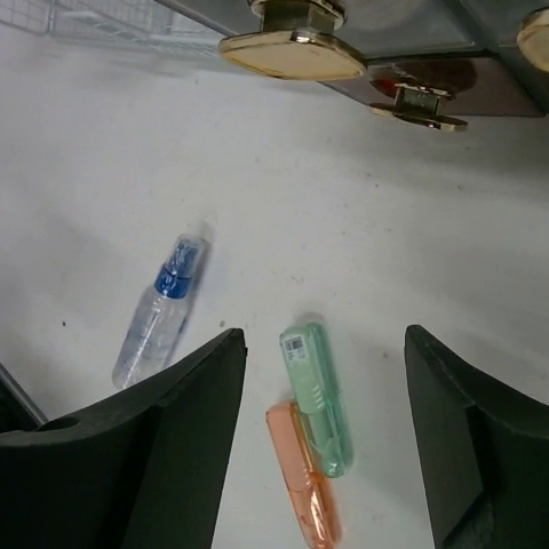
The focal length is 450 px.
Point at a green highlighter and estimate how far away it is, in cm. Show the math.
Pixel: (304, 343)
Edge pixels: (299, 326), (337, 476)
Apparent span = √((337 - 299)² + (476 - 326)²) = 155 px
True span ≈ 8.3 cm
Depth = focal length · true span / apparent span = 450 · 8.3 / 155 = 24.1 cm
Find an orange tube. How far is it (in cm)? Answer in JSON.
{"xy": [309, 488], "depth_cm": 25.0}
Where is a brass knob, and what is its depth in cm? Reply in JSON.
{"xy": [296, 46], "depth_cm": 10.9}
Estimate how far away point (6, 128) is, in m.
0.544
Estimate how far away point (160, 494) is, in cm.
8.0
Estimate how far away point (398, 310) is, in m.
0.228
